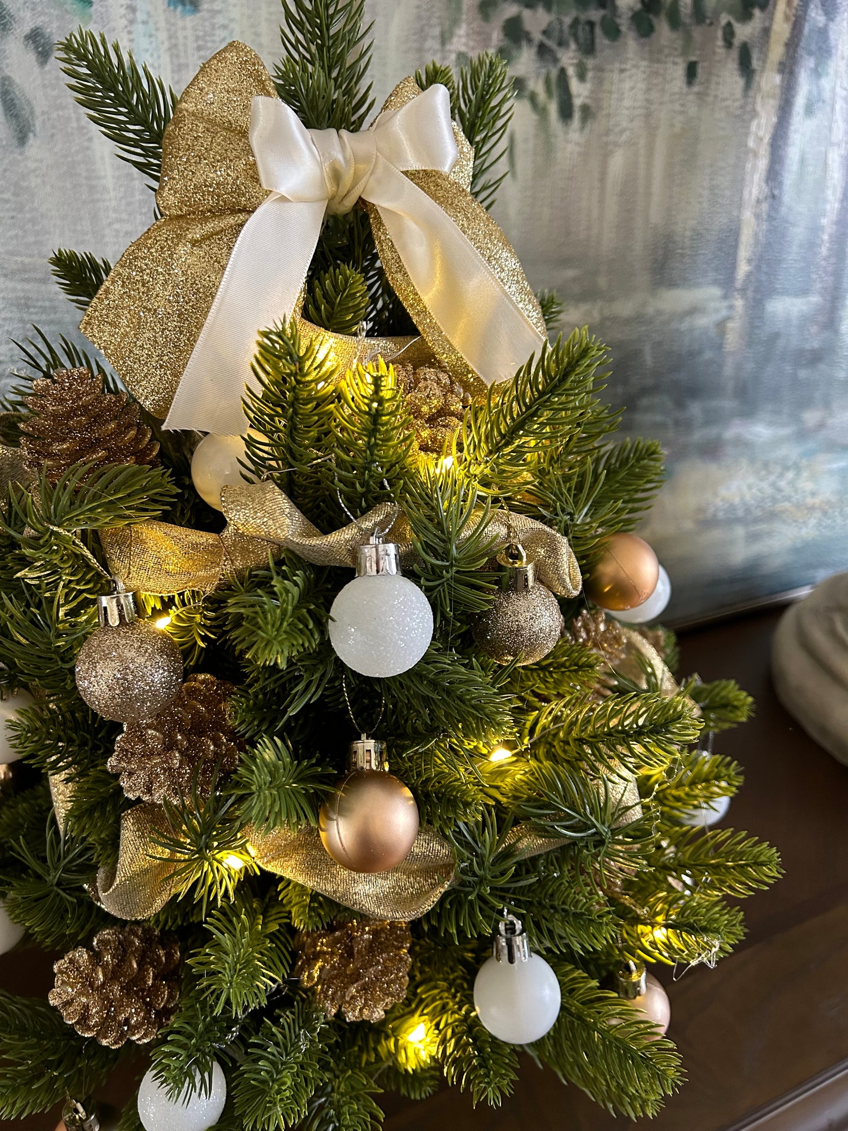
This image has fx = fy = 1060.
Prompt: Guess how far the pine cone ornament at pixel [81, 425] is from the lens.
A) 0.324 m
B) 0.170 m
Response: A)

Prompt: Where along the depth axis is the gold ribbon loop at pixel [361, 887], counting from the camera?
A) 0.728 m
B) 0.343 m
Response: B)

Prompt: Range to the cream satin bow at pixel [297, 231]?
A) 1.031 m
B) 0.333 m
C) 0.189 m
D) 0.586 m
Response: B)

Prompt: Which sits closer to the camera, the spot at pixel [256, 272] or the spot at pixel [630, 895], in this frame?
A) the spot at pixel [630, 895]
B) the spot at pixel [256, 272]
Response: B)

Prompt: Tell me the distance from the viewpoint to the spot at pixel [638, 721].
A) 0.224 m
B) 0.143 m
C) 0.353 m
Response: C)

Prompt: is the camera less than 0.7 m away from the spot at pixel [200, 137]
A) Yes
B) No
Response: A)

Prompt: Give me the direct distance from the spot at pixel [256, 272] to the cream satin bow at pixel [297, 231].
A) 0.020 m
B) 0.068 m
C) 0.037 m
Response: A)

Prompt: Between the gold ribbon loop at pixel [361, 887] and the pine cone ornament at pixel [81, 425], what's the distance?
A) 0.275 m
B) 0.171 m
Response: B)

